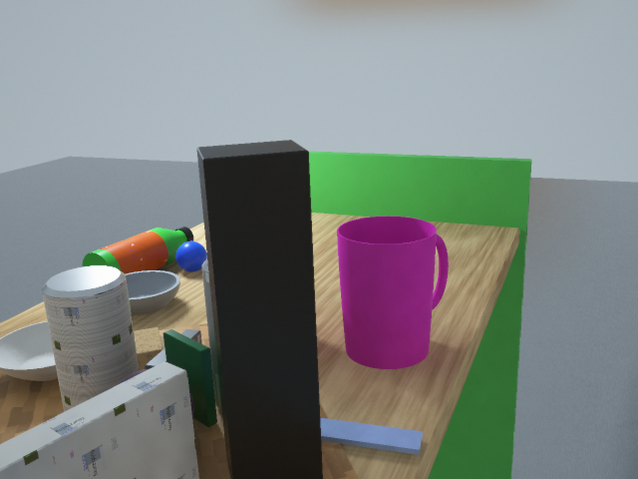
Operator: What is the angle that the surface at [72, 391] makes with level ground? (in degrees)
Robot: about 90 deg
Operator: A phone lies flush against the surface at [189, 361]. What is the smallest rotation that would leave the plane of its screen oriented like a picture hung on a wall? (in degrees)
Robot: about 0 deg
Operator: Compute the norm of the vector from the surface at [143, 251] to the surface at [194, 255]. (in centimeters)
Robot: about 7 cm
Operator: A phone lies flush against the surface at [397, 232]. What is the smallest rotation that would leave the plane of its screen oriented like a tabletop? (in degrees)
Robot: about 89 deg
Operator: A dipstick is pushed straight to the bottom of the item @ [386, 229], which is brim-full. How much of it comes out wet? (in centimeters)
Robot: about 13 cm
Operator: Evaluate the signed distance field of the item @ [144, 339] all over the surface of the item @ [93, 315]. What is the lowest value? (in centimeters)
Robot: about 3 cm
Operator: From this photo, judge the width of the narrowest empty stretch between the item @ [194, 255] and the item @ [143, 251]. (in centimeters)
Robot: about 1 cm
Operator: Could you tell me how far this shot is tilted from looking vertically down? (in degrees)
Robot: about 72 deg
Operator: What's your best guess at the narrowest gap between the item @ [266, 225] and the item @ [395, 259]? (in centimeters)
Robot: about 13 cm
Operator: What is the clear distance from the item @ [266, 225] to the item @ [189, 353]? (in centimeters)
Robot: about 5 cm
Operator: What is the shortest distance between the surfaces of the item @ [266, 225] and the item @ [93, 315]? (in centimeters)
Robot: about 11 cm
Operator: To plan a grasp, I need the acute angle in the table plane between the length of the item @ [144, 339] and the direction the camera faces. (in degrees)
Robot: about 18 deg
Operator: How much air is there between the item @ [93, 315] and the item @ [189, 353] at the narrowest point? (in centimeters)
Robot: about 3 cm
